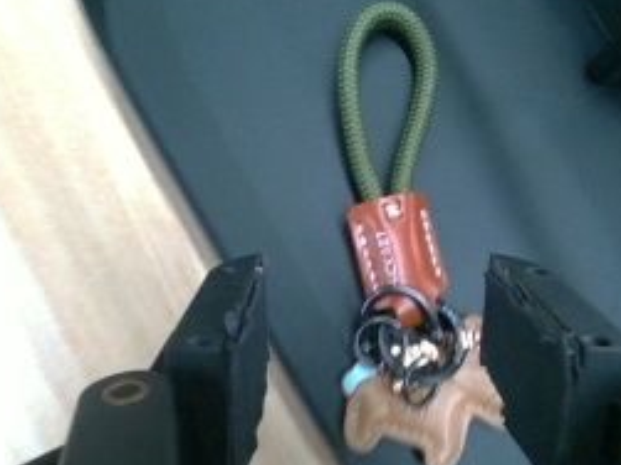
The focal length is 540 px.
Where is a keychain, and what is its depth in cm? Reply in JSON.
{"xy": [414, 337], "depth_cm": 16.1}
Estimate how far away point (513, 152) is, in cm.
18.0
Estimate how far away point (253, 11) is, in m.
0.18
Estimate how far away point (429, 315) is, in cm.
16.1
